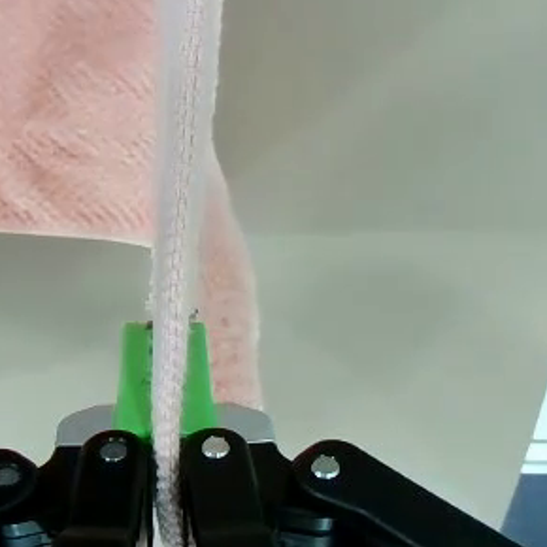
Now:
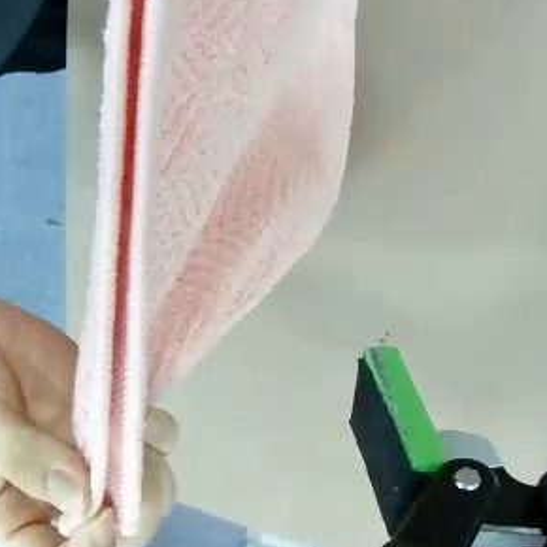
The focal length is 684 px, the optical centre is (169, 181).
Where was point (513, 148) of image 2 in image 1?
[354, 145]
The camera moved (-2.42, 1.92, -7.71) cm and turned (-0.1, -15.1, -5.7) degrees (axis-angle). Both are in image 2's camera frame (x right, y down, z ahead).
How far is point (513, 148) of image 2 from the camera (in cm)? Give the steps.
In image 1: (354, 145)
Lens distortion: too large to triangulate
Estimated depth ≈ 48.4 cm
